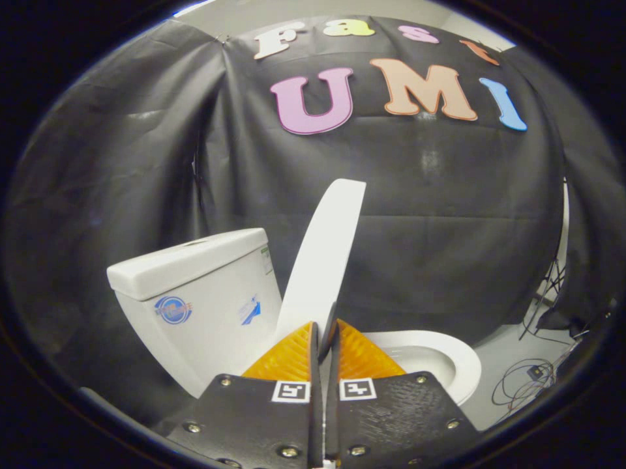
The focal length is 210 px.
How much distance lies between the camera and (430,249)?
0.591 m

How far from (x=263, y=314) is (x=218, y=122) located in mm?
786

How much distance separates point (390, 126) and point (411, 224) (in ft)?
1.226

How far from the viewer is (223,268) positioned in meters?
0.324

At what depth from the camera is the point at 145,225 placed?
0.457 meters

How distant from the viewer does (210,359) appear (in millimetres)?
242

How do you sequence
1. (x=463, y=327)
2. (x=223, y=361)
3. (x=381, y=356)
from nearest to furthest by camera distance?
(x=381, y=356)
(x=223, y=361)
(x=463, y=327)

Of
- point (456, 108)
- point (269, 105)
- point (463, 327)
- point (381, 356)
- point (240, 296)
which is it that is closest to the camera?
point (381, 356)

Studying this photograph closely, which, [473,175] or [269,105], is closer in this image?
[473,175]

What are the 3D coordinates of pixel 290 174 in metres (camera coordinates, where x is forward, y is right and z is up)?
(0.690, -0.077, 0.230)

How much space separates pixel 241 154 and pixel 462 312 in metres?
1.039

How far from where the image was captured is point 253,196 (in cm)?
71.7

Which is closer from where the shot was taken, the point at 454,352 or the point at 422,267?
the point at 454,352

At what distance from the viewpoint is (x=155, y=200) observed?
486 millimetres

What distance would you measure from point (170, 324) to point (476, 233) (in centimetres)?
78.2

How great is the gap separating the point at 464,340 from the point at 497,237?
475 mm

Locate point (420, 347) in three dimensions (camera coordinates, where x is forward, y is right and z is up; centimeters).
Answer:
(35.3, 22.6, -27.5)

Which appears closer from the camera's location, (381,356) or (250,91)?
(381,356)

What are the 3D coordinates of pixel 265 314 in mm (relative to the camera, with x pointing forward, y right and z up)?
(429, -105, -198)

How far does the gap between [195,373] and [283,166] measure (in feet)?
2.281

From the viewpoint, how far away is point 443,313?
1.961ft

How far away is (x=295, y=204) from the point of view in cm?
69.6

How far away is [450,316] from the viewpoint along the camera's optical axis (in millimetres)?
590
